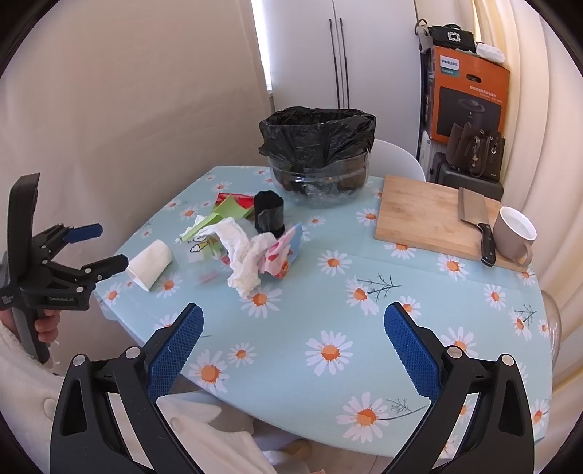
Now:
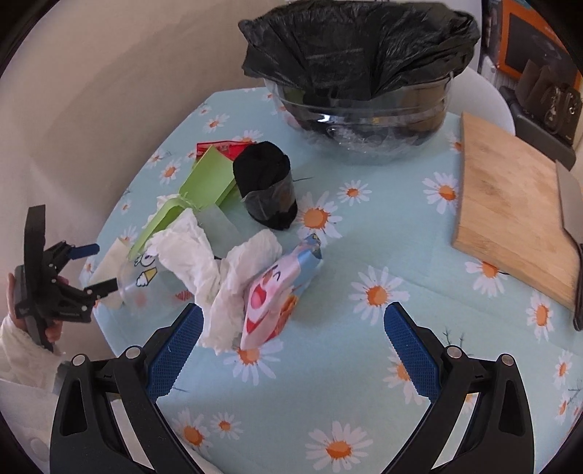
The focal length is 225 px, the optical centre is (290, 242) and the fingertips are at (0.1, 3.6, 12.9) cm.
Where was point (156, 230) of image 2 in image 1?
[207, 225]
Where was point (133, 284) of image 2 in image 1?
[187, 251]
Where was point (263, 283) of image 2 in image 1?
[272, 249]
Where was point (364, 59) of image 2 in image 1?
[320, 149]
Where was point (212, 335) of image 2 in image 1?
[242, 277]
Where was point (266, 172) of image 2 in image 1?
[272, 200]
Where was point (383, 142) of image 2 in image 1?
[330, 191]
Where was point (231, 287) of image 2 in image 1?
[256, 250]
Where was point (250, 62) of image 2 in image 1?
[266, 146]
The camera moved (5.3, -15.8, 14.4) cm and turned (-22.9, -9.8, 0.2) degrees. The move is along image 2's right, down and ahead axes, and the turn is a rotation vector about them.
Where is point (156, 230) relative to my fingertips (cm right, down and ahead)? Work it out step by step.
Same point in image 1: (207, 225)
Lens distortion: significant, but it mostly cancels in the depth
Without the rotation = (207, 225) rotated by (22.9, 9.8, -0.2) degrees = (242, 130)
Parallax in y = 130 - 230 = -100 px
Pixels from centre = 130 - 242 = -112 px
Depth = (focal length * move down - pixels from centre * move ahead) / parallax = (225 * (-15.8) - (-112) * 14.4) / (-100) = (-3555 - (-1612.8)) / (-100) = -1942.2 / (-100) = 19.4 cm
Right of the camera: about -13.3 cm
Down from the camera: about -1.2 cm
Offset = (right, down, depth) - fingertips = (-13.3, -1.2, 19.4) - (0.1, 3.6, 12.9) = (-13.4, -4.8, 6.5) cm
Between the fingers? no
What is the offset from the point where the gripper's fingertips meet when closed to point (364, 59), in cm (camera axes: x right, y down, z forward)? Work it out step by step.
Same point in image 1: (320, 149)
Lens distortion: too large to triangulate
Depth: about 11.7 cm
Right of the camera: about 5.4 cm
Down from the camera: about -13.4 cm
Offset = (right, down, depth) - fingertips = (5.4, -13.4, 11.7) - (0.1, 3.6, 12.9) = (5.3, -17.0, -1.2) cm
Between the fingers? no
